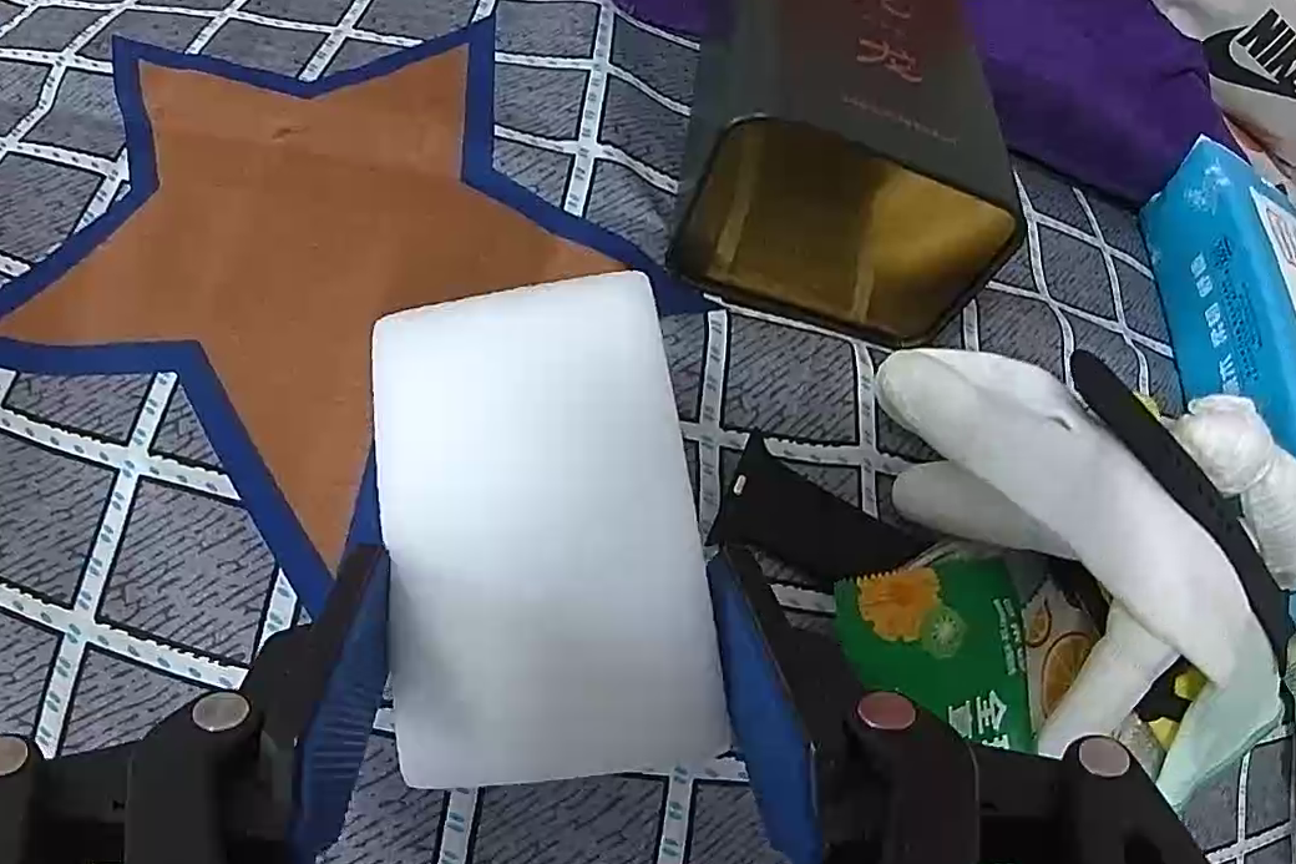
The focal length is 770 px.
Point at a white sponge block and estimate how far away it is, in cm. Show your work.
Location: (552, 626)
Edges: (390, 554), (694, 513)
Apparent span = √((694 - 390)² + (554 - 513)²) = 307 px
True span ≈ 4.6 cm
Distance from the camera = focal length × true span / apparent span = 770 × 4.6 / 307 = 11.5 cm
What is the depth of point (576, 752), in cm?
10.3
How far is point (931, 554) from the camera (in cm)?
16.3
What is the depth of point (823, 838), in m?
0.063
